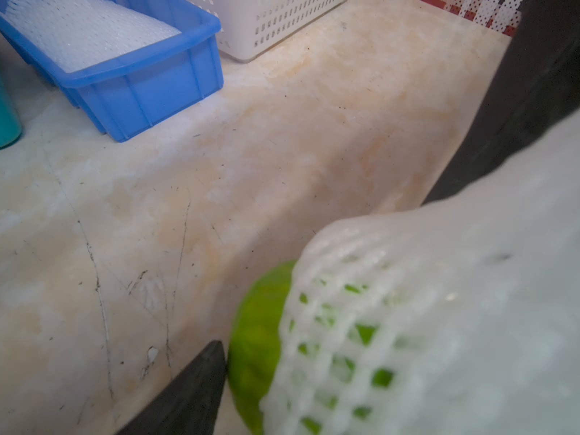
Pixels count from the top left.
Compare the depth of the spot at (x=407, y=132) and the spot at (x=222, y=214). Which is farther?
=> the spot at (x=407, y=132)
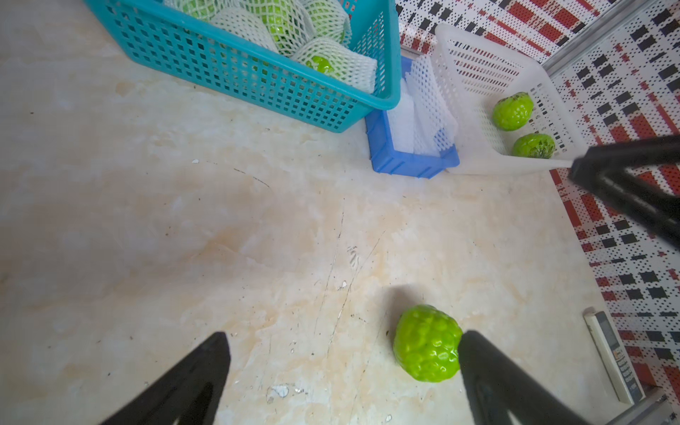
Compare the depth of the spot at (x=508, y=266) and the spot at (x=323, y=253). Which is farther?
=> the spot at (x=508, y=266)
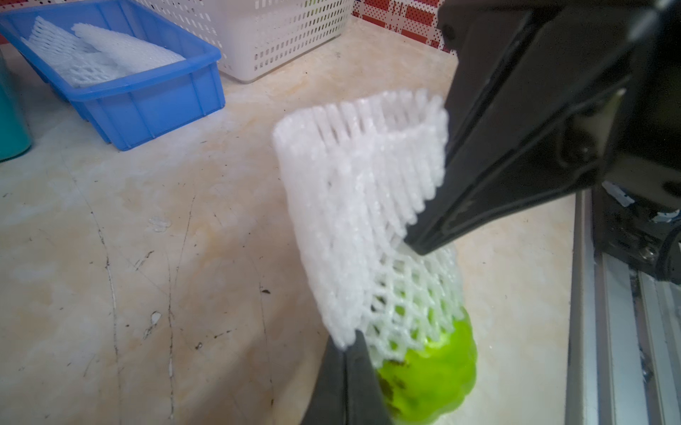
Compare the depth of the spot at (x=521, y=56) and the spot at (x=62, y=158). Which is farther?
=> the spot at (x=62, y=158)
